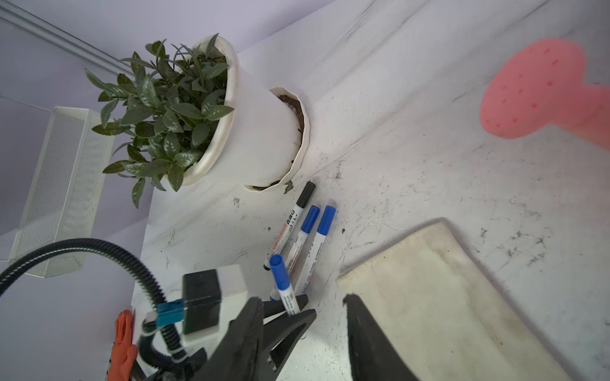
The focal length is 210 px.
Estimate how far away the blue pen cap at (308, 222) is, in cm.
26.1
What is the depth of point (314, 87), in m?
0.331
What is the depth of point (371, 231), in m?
0.247
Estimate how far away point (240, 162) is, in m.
0.251
